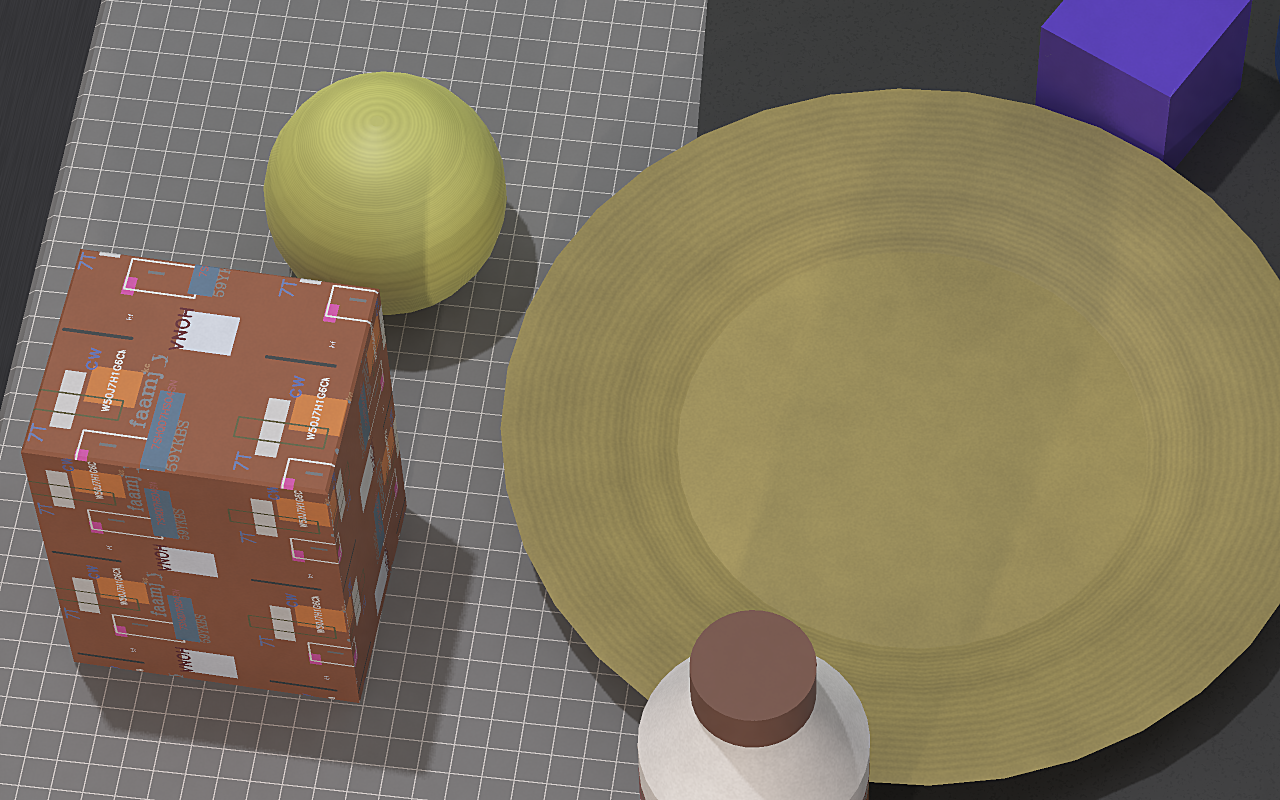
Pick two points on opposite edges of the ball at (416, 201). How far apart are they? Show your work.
True size: about 6.5 cm
Edge pixels: (276, 141), (497, 236)
Size in the image = sqrt((497 - 276)^2 + (236 - 141)^2) = 241 px
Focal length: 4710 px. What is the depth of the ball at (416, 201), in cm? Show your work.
Distance from the camera = focal length * true size / size in the image = 4710 * 6.5 / 241 = 127.0 cm
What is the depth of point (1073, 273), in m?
1.31
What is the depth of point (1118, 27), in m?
1.31
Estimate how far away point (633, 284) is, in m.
1.30
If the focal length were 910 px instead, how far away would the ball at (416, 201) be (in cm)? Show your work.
Distance from the camera = focal length * true size / size in the image = 910 * 6.5 / 241 = 24.5 cm
